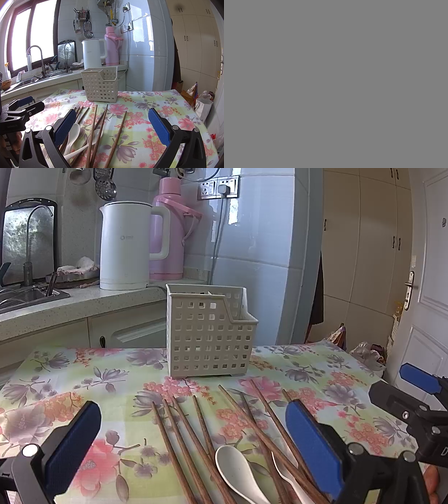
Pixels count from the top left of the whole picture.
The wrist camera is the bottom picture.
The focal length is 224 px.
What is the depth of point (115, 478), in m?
0.193
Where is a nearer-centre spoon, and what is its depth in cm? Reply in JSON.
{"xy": [249, 483], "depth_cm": 19.2}
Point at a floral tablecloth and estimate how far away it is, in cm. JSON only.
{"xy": [50, 391], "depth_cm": 30.4}
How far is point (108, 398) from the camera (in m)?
0.314
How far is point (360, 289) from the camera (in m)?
1.782
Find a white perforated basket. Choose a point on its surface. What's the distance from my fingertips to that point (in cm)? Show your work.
Where the fingertips would meet: at (193, 399), depth ~ 13.1 cm
White perforated basket: at (208, 334), depth ~ 35.5 cm
Forward = object depth - fingertip depth = 35.5 - 13.1 = 22.4 cm
Right of the fingertips ~ 2.4 cm
Down from the fingertips ~ -4.5 cm
Distance = sqrt(forward**2 + right**2 + down**2) = sqrt(22.4**2 + 2.4**2 + (-4.5)**2) = 23.0 cm
